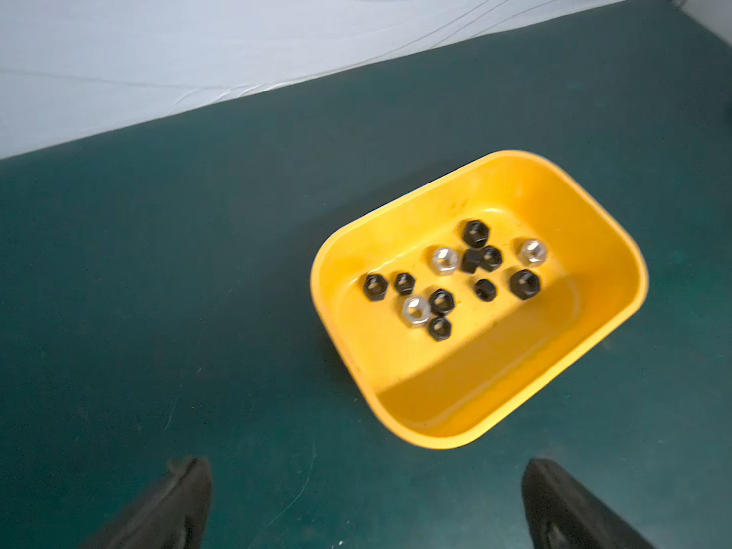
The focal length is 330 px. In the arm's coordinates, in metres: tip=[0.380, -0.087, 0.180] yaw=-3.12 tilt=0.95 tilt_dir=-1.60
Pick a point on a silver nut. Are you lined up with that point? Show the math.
Silver nut: pixel (443, 257)
Where the gripper would land if lowered vertically: (351, 474)
Gap right in the image ≈ 0.085 m
Gap up in the image ≈ 0.172 m
Image right, in the arm's axes = (cos(yaw), sin(yaw)) = (cos(-3.12), sin(-3.12)) = (-1.000, -0.022)
Image up, in the arm's axes = (-sin(yaw), cos(yaw)) = (0.022, -1.000)
Move = gap right · image right + gap up · image up = 0.085 · (-1.000, -0.022) + 0.172 · (0.022, -1.000) = (-0.081, -0.174) m
Goal = tip + move = (0.380, -0.087) + (-0.081, -0.174) = (0.299, -0.261) m
Length of the move = √((-0.081)² + (-0.174)²) = 0.192 m
Lined up (within 0.02 m)? 0.192 ≥ 0.02, so no
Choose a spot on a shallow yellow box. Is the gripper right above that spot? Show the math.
Shallow yellow box: pixel (439, 390)
Where the gripper would land if lowered vertically: (351, 474)
Gap right in the image ≈ 0.070 m
Gap up in the image ≈ 0.055 m
Image right, in the arm's axes = (cos(yaw), sin(yaw)) = (cos(-3.12), sin(-3.12)) = (-1.000, -0.022)
Image up, in the arm's axes = (-sin(yaw), cos(yaw)) = (0.022, -1.000)
Move = gap right · image right + gap up · image up = 0.070 · (-1.000, -0.022) + 0.055 · (0.022, -1.000) = (-0.069, -0.057) m
Goal = tip + move = (0.380, -0.087) + (-0.069, -0.057) = (0.311, -0.144) m
Length of the move = √((-0.069)² + (-0.057)²) = 0.089 m
Lined up (within 0.02 m)? 0.089 ≥ 0.02, so no
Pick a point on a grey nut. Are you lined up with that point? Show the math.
Grey nut: pixel (532, 253)
Where the gripper would land if lowered vertically: (351, 474)
Gap right in the image ≈ 0.174 m
Gap up in the image ≈ 0.179 m
Image right, in the arm's axes = (cos(yaw), sin(yaw)) = (cos(-3.12), sin(-3.12)) = (-1.000, -0.022)
Image up, in the arm's axes = (-sin(yaw), cos(yaw)) = (0.022, -1.000)
Move = gap right · image right + gap up · image up = 0.174 · (-1.000, -0.022) + 0.179 · (0.022, -1.000) = (-0.170, -0.183) m
Goal = tip + move = (0.380, -0.087) + (-0.170, -0.183) = (0.210, -0.270) m
Length of the move = √((-0.170)² + (-0.183)²) = 0.250 m
Lined up (within 0.02 m)? 0.250 ≥ 0.02, so no
